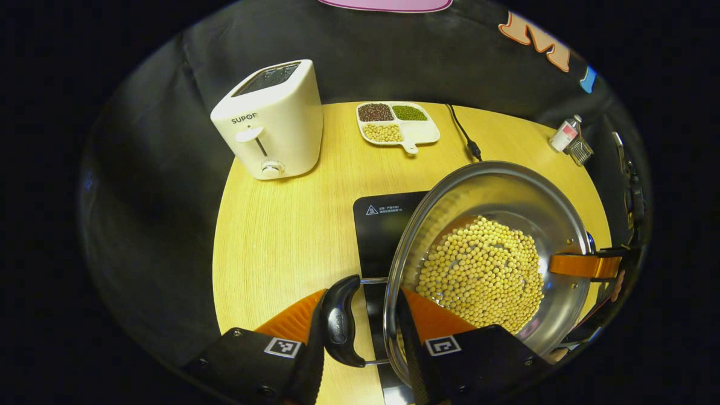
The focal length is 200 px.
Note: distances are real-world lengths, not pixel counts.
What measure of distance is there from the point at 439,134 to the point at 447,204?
24.4 cm

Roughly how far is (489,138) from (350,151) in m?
0.336

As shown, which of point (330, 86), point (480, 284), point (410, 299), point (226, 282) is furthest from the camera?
point (330, 86)

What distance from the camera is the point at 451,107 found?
0.407m

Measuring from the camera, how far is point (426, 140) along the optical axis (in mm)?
322

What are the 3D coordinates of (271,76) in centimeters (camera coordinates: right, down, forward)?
(-13.6, -21.9, 21.1)

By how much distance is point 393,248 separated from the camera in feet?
0.643

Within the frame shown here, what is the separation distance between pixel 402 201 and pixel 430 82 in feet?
1.196

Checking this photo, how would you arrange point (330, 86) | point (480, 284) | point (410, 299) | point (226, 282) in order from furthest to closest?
1. point (330, 86)
2. point (226, 282)
3. point (480, 284)
4. point (410, 299)

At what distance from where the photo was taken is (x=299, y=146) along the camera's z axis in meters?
0.231

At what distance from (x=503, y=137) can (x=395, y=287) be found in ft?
1.644

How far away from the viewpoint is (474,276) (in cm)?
16.6

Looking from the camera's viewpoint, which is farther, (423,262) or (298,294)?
(298,294)

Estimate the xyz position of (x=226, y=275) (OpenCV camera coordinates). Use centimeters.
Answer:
(-19.3, 11.5, 20.8)

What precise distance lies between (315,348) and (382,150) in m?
0.322

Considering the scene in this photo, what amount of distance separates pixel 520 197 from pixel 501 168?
57 millimetres

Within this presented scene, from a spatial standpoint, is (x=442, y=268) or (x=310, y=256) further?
(x=310, y=256)

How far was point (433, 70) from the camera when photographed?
31.4 centimetres

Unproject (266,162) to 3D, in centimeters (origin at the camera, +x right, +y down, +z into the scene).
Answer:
(-12.4, -6.2, 23.0)

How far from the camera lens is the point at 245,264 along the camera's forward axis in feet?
0.716

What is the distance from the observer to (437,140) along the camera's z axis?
0.327 meters

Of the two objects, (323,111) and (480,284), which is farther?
(323,111)

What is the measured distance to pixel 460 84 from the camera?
344 mm
